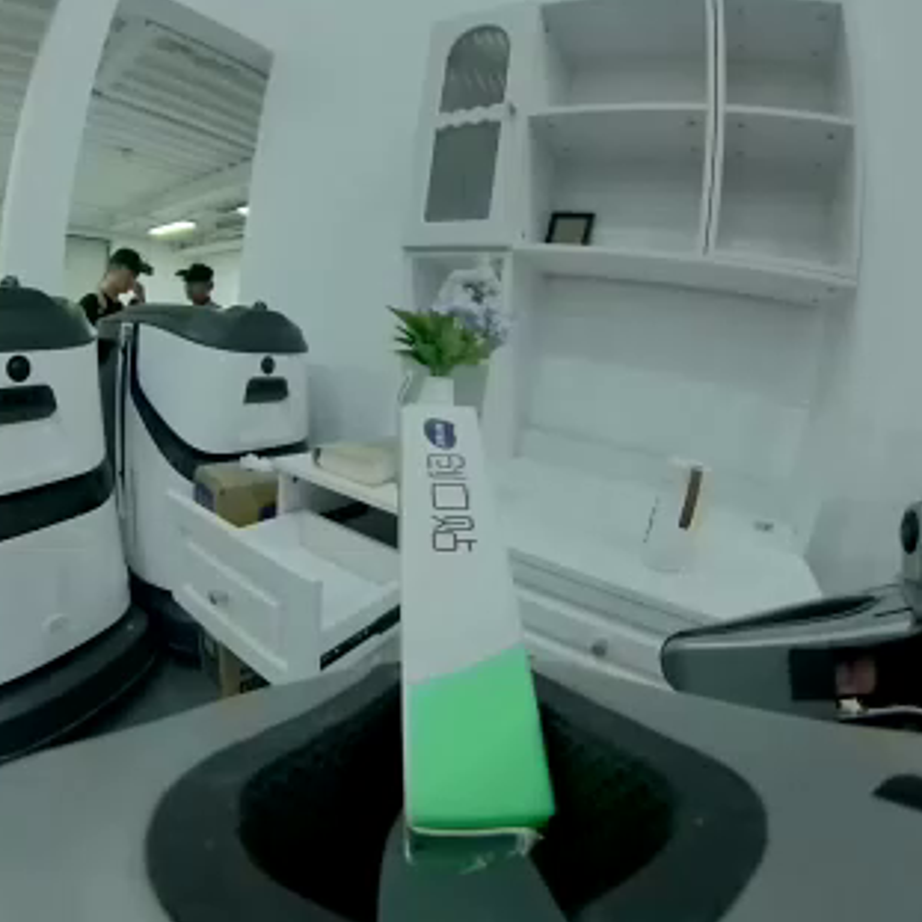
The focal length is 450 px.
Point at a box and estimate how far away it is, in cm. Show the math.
Location: (463, 624)
Edges: (401, 621), (520, 618)
Size in pixels = √((520 - 401)² + (621 - 618)²) = 119 px
Physical size ≈ 2.8 cm
Distance from the camera = focal length × physical size / size in pixels = 450 × 2.8 / 119 = 10.6 cm
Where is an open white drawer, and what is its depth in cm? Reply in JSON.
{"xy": [303, 579], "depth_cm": 51.6}
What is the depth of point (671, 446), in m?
1.043
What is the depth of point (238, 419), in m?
1.215
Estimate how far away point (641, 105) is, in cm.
72.9
